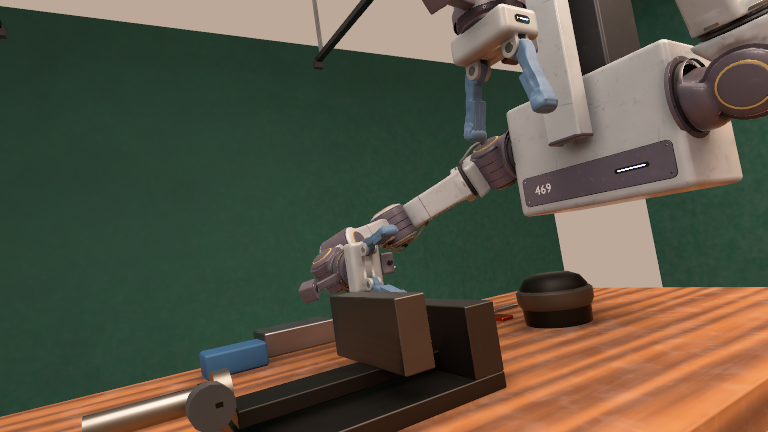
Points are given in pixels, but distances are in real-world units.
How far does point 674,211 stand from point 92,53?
14.445 ft

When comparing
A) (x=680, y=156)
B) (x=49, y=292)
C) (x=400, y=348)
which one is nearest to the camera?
(x=400, y=348)

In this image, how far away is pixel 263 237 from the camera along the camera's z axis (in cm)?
343.3

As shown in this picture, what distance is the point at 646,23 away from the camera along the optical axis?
3.401 meters

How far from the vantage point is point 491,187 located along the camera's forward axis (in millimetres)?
910

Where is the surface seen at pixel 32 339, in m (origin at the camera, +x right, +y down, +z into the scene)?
(-2.133, 0.750, 2.643)

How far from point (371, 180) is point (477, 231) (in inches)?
52.04

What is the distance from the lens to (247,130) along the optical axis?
349.3cm

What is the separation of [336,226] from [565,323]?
3151 millimetres

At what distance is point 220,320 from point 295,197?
1.113 meters

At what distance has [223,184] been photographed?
3.338 m

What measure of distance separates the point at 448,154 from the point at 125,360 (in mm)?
3296

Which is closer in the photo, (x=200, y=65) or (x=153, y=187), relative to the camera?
(x=153, y=187)

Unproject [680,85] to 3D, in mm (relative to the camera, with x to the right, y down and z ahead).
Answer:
(387, -170, 568)

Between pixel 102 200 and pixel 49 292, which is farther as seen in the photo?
pixel 102 200

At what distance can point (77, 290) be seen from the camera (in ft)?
9.149

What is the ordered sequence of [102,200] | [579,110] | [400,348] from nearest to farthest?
[400,348]
[579,110]
[102,200]

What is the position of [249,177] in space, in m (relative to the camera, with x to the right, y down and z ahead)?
(-1.065, -0.305, 3.446)

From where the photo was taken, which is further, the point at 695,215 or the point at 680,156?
the point at 695,215

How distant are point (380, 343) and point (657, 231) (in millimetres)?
3724

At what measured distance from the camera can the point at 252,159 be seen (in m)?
3.479

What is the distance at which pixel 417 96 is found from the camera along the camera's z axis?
4.421m

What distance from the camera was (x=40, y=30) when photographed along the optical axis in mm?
2892
